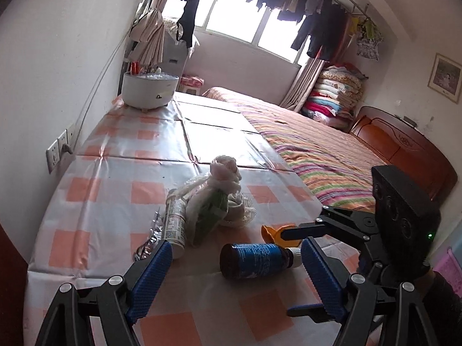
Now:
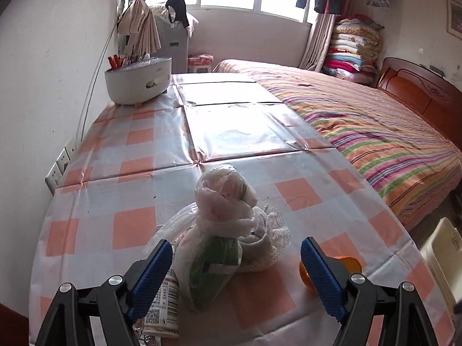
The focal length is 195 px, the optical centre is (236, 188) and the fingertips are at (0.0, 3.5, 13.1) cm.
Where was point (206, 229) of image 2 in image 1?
[214, 184]
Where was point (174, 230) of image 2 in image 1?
[188, 188]
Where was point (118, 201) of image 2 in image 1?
[134, 174]
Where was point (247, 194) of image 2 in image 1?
[237, 172]
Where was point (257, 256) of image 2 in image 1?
[234, 218]
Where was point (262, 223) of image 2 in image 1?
[240, 197]
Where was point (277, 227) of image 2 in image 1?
[247, 206]
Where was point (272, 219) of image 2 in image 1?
[245, 201]
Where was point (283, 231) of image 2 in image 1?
[252, 209]
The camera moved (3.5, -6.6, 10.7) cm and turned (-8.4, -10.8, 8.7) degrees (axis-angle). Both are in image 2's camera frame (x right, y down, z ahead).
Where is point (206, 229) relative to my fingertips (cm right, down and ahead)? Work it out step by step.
Match in image 1: (214, 184)
Lens distortion: small
With the camera's turn undone = (214, 184) rotated by (8.4, 10.8, -8.7) degrees = (248, 156)
Shift in y = 156 - 229 = -73 px
Pixels from centre = 156 - 188 = -32 px
Depth = (focal length × move down - pixels from centre × move ahead) / shift = (195 × (-6.6) - (-32) × 10.7) / (-73) = (-1287 - (-342.4)) / (-73) = -944.6 / (-73) = 12.9 cm
Right of the camera ≈ -2.0 cm
Down from the camera ≈ 2.9 cm
Offset = (right, down, depth) - fingertips = (-2.0, 2.9, 12.9) - (0.0, 3.5, 13.1) = (-2.0, -0.6, -0.2) cm
If I closed now, would that point be between the fingertips? maybe
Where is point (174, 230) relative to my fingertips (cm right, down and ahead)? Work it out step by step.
Match in image 1: (188, 188)
Lens distortion: small
With the camera's turn undone = (188, 188) rotated by (8.4, 10.8, -8.7) degrees = (224, 164)
Shift in y = 164 - 230 = -66 px
Pixels from centre = 164 - 188 = -24 px
Depth = (focal length × move down - pixels from centre × move ahead) / shift = (195 × (-6.6) - (-24) × 10.7) / (-66) = (-1287 - (-256.8)) / (-66) = -1030.2 / (-66) = 15.6 cm
Right of the camera ≈ -5.3 cm
Down from the camera ≈ 3.6 cm
Offset = (right, down, depth) - fingertips = (-5.3, 3.6, 15.6) - (0.0, 3.5, 13.1) = (-5.3, 0.1, 2.5) cm
If I closed now, would that point be between the fingertips? no
